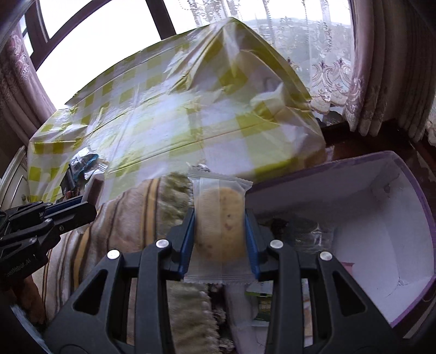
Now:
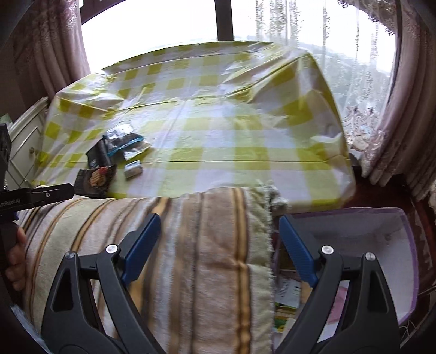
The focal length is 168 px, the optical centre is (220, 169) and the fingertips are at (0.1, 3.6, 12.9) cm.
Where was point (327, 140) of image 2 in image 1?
[268, 96]
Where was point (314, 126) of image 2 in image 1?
[251, 87]
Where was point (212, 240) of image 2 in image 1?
[119, 235]
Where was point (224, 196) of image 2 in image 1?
[138, 189]
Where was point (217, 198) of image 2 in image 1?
[131, 192]
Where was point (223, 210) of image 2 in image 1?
[133, 203]
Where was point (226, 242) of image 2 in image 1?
[131, 235]
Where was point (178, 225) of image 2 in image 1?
[100, 226]
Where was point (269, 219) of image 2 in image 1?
[191, 202]
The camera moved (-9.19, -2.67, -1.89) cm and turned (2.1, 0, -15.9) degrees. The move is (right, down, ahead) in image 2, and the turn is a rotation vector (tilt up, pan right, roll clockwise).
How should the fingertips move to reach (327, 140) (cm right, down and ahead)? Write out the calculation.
Match in image 1: (268, 96)
Lens distortion: too large to triangulate
Estimated depth ≈ 25.6 cm
Right of the camera ≈ 19.3 cm
Down from the camera ≈ -5.2 cm
From the fingertips = (right, down, depth) - fingertips = (19.3, -5.2, 25.6) - (0.1, 3.6, 12.9) = (19.2, -8.8, 12.7) cm
Between the fingers? no
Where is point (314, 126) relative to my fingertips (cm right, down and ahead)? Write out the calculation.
Match in image 1: (251, 87)
Lens distortion: too large to triangulate
Estimated depth ≈ 28.2 cm
Right of the camera ≈ 18.2 cm
Down from the camera ≈ -8.4 cm
From the fingertips = (right, down, depth) - fingertips = (18.2, -8.4, 28.2) - (0.1, 3.6, 12.9) = (18.1, -12.0, 15.3) cm
Between the fingers? no
